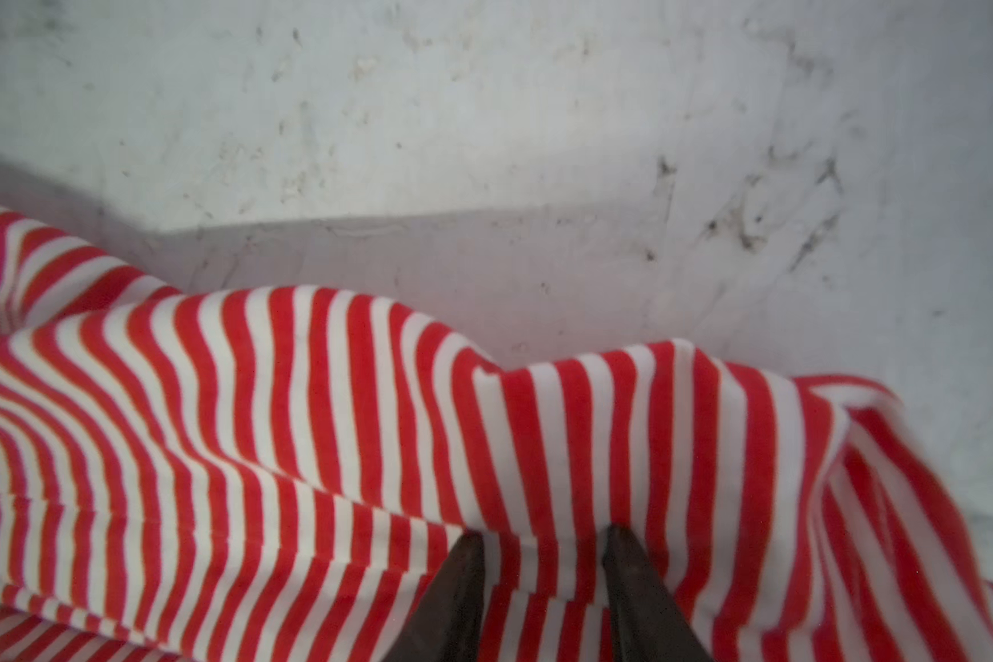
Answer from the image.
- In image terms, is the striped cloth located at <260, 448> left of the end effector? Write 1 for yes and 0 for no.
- 1
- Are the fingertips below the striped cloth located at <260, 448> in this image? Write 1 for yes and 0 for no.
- 1
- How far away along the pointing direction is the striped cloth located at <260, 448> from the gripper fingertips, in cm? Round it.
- 1 cm
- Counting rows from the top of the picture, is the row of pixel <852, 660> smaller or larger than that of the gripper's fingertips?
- larger
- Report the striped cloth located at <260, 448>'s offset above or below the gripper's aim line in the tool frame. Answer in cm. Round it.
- 2 cm up
